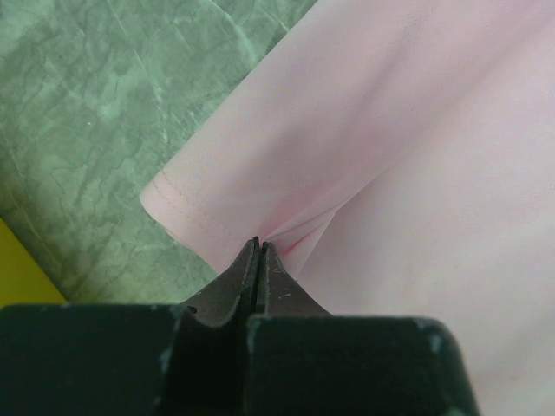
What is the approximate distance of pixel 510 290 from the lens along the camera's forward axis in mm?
172

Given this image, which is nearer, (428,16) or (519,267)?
(428,16)

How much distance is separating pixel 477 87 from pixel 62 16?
185mm

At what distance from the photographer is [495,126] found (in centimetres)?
15.2

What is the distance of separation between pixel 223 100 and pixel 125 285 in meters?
0.11

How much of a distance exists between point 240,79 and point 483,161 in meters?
0.12

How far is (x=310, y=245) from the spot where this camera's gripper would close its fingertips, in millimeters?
29

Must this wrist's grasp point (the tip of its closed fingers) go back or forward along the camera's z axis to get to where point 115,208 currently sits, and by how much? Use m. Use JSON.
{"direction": "forward", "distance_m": 0.020}

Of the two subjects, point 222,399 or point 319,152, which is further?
point 319,152

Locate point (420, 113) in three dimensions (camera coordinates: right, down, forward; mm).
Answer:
(64, -43, 150)

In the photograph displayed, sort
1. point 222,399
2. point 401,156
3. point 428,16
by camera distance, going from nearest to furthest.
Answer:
point 222,399 → point 428,16 → point 401,156

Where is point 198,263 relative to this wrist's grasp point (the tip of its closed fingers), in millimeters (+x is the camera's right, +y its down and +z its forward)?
(-35, 10, 27)

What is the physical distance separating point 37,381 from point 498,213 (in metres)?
0.19

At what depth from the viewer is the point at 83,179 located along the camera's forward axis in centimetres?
16.6

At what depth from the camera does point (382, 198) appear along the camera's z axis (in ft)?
0.54

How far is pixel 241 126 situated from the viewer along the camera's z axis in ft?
0.50

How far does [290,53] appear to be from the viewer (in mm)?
145

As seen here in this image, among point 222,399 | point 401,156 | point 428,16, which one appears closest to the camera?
point 222,399

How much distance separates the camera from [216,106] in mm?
156

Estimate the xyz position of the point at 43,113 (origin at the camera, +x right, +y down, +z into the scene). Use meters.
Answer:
(-0.109, -0.046, 0.158)

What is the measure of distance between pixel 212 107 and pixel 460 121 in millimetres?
114

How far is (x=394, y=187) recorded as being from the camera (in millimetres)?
162

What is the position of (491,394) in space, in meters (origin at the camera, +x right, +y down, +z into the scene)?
(0.119, 0.102, 0.185)

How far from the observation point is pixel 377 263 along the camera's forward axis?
0.562 ft

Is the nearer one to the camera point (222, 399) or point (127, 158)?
point (222, 399)

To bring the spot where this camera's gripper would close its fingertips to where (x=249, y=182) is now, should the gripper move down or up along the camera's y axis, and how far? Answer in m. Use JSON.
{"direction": "up", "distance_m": 0.031}

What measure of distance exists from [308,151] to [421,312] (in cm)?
10.4
